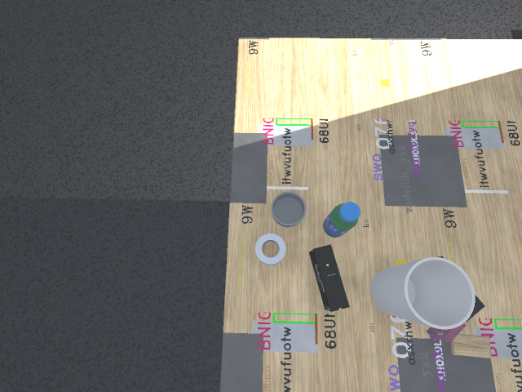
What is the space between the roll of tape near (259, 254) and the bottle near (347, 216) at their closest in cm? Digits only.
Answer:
8.1
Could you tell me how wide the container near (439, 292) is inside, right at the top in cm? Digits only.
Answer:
8.4
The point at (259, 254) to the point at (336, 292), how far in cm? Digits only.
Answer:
14.8
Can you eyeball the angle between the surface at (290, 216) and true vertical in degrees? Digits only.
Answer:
90
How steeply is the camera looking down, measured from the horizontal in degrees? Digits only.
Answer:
74
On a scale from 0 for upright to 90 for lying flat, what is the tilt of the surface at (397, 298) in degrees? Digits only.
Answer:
1
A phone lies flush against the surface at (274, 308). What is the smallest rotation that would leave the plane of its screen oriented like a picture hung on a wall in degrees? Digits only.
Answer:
90
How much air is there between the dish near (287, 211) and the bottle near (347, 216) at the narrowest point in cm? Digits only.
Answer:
3.8
